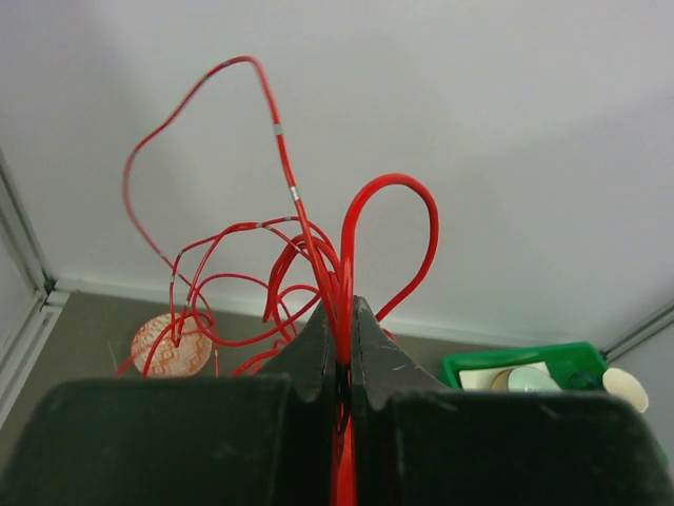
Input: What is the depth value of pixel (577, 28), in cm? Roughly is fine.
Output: about 45 cm
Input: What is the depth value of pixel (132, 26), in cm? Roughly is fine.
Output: about 44 cm
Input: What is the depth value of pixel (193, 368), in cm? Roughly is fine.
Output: about 64 cm
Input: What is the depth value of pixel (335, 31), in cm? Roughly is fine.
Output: about 44 cm
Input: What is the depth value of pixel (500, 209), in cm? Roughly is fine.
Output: about 64 cm
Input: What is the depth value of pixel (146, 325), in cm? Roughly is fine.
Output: about 65 cm
